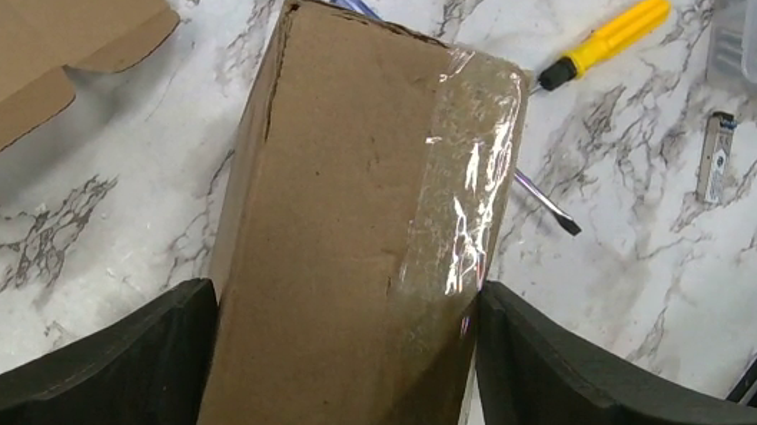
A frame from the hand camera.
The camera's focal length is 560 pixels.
> If the box at (379, 136) were slid to the yellow screwdriver at (627, 29), which way would it move in the image, down or up?
up
> Keeping the gripper fixed, which way in the image must the yellow screwdriver at (627, 29) be moved to line up with it: left or right?
left
> To get the yellow screwdriver at (627, 29) over to the box at (379, 136), would it have to go right or left in the image?
left
> Would a robot that picked up the box at (379, 136) and carried it to the yellow screwdriver at (627, 29) need to move it farther from the camera or closer to the camera?
farther
